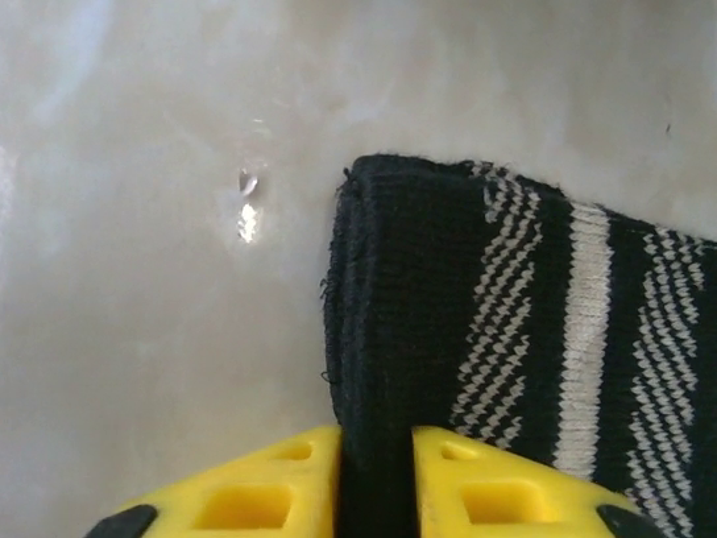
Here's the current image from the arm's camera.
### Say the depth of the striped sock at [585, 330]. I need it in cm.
That's 10.8 centimetres.

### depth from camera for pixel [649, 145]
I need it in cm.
About 12.7 centimetres.

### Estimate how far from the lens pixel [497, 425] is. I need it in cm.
It's 10.1 centimetres away.

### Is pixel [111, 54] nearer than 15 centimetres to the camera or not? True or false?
True

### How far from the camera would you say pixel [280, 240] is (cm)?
About 10.1 centimetres from the camera.

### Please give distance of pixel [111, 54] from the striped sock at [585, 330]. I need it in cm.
Around 10.8 centimetres, point to point.

